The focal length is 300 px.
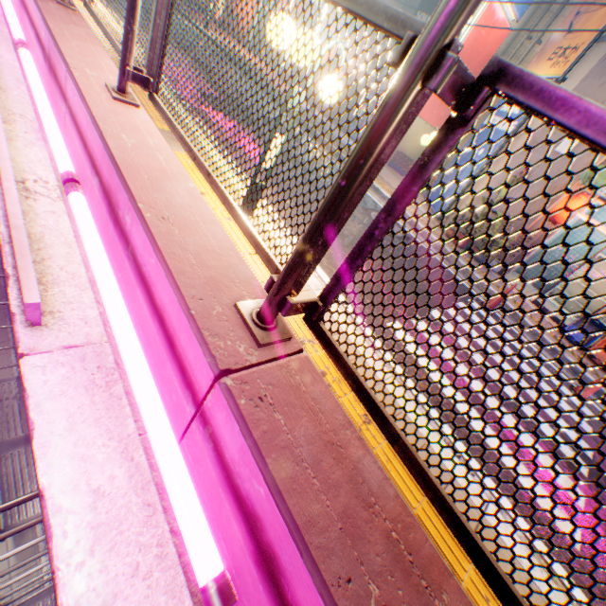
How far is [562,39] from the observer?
9023 millimetres

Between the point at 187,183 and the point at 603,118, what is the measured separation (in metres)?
2.09

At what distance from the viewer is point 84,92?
2305 mm

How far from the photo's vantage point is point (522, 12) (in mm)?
12500

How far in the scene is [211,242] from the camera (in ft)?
5.77

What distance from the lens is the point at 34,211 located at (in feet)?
7.49

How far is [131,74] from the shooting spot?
241 cm

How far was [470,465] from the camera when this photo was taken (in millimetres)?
3332

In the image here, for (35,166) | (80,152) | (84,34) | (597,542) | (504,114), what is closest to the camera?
(80,152)

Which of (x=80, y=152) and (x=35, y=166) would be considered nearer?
(x=80, y=152)

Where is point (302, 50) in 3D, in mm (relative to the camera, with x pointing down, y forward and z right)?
(-2318, 2783, -4)

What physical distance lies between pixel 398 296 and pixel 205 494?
4722 millimetres

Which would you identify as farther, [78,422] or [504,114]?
[504,114]

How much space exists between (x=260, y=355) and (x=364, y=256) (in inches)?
24.5

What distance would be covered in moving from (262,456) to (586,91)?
11.6 metres

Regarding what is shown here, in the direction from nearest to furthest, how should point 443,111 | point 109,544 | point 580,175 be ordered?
1. point 109,544
2. point 580,175
3. point 443,111

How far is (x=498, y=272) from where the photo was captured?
9.77 meters

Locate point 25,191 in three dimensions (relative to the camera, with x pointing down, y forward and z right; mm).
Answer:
(-871, 2371, -2175)

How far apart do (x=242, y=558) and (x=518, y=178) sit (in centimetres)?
1060

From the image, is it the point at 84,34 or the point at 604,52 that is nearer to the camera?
the point at 84,34

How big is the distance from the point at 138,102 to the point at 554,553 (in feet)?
19.0

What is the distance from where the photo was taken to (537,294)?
875mm

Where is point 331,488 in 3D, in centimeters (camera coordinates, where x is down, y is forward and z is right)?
(66, 109, 10)
